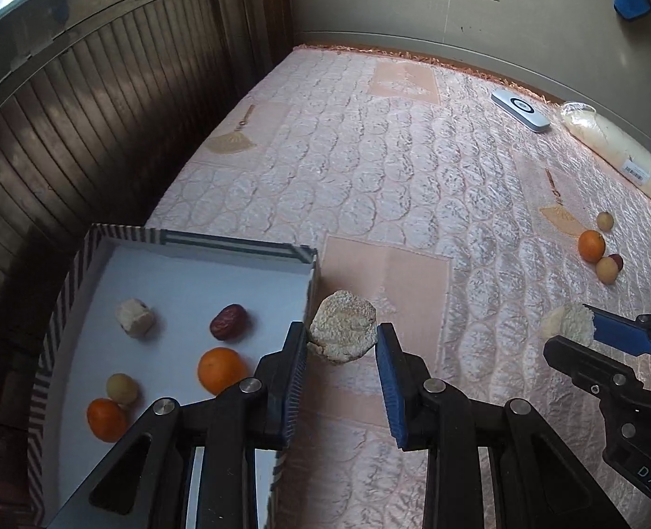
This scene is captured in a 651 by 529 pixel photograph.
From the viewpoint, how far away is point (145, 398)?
169 mm

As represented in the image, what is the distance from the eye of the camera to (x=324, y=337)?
0.12 metres

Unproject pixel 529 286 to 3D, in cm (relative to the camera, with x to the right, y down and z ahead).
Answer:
(17.2, 1.9, 20.1)

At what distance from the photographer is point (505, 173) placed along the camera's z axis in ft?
0.87

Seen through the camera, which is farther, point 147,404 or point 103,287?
point 103,287

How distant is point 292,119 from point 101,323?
0.996 ft

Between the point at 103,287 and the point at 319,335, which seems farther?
the point at 103,287

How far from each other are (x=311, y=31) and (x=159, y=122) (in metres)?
0.48

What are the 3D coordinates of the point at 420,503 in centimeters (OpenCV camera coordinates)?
(5.9, 15.4, 13.1)

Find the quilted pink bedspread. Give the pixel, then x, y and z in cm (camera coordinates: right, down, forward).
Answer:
(418, 201), at (8.3, -5.7, 24.6)

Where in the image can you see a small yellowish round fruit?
(121,388)

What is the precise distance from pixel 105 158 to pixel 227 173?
0.19m

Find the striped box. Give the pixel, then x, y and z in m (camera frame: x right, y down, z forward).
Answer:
[230,240], at (-0.066, -0.016, 0.193)

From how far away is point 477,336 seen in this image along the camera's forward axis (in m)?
0.18

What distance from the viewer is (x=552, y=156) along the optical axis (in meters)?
0.29

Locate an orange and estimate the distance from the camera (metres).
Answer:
[222, 370], 0.157 metres

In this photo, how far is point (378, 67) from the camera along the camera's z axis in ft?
1.28

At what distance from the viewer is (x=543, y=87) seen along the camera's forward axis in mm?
484

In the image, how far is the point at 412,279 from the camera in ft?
0.69

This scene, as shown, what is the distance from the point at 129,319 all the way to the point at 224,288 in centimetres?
7.9

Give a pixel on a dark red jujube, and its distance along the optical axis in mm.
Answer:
[229,321], 182 mm

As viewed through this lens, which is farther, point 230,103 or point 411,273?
point 230,103
